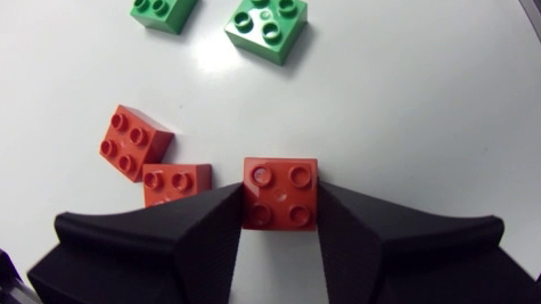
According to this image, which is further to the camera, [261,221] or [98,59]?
[98,59]

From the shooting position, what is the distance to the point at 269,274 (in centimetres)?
13.0

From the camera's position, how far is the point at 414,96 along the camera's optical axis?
4.76 inches

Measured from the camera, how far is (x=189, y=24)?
13.7 cm

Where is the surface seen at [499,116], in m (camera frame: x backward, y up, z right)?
(-0.113, 0.016, 0.142)

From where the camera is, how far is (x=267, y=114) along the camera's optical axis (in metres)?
0.13

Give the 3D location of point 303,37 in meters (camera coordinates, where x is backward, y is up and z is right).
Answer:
(-0.128, 0.061, 0.018)

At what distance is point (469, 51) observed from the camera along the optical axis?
0.378 ft

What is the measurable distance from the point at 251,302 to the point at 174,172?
85mm

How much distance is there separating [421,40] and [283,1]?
83mm

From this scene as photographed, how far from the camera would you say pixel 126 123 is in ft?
0.40

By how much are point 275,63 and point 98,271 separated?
0.12m

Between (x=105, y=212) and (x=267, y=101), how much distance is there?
0.13 meters

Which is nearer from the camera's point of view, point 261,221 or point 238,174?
point 261,221

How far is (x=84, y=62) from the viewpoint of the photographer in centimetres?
14.8

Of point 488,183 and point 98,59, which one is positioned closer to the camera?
point 488,183

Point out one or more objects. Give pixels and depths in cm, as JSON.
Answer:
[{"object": "table", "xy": [439, 105], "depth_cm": 11.9}, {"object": "red brick", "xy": [280, 192], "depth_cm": 10.8}]

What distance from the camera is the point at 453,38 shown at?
117mm
